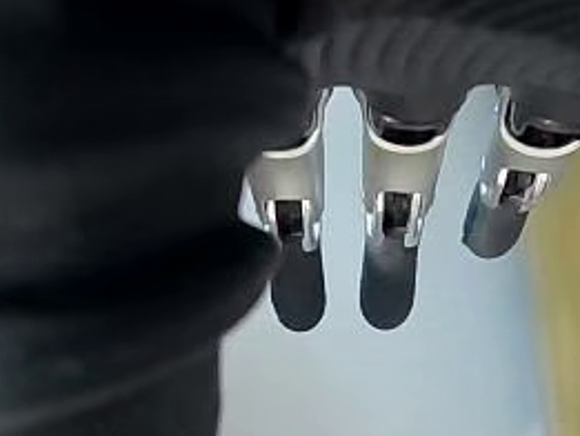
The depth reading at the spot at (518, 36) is 7.4 centimeters.
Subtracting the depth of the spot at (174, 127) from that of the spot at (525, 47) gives 2.6 centimeters.
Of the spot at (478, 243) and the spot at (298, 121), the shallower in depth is the spot at (298, 121).
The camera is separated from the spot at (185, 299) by 5.4 centimeters.
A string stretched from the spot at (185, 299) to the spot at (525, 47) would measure 4.7 centimeters.
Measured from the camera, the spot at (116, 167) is 4.8 centimeters away.
